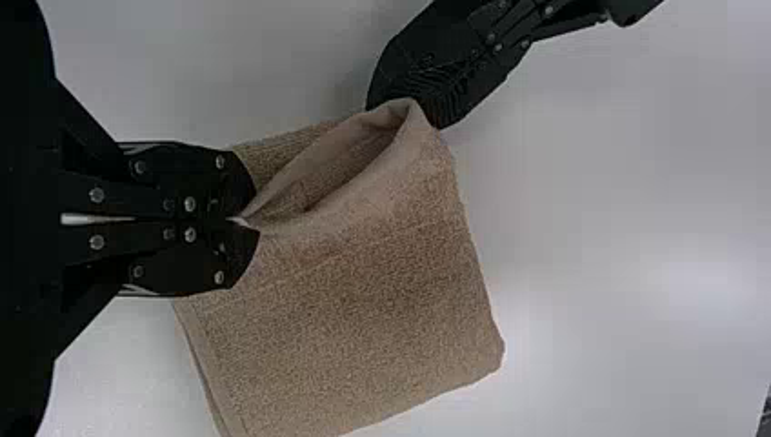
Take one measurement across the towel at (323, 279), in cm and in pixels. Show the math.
Real span ≈ 17.8 cm
Opposite edges: (180, 320), (469, 238)
Span in pixels = sqrt((469 - 180)^2 + (320 - 238)^2) = 300 px
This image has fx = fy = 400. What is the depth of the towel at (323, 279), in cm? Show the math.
Distance from the camera = focal length * real span / span in pixels = 400 * 17.8 / 300 = 23.7 cm
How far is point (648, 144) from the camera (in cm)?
33.3
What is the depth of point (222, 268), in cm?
16.5
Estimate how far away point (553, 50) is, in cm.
27.9
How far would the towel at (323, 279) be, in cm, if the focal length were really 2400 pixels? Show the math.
Distance from the camera = focal length * real span / span in pixels = 2400 * 17.8 / 300 = 142.4 cm
